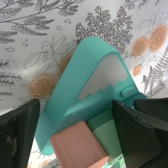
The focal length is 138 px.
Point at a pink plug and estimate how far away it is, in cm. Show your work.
Location: (79, 148)
Edge pixels: (58, 160), (97, 141)
Span in pixels = √((97 − 58)² + (160 − 141)²) = 43 px
Actual span ≈ 3.9 cm
Depth = focal length × actual span / span in pixels = 138 × 3.9 / 43 = 12.5 cm
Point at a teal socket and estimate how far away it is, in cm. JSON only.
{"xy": [68, 91], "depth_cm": 12.4}
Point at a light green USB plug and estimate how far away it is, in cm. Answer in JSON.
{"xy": [105, 134], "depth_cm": 12.8}
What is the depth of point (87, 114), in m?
0.137
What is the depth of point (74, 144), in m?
0.122
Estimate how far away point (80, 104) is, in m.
0.123
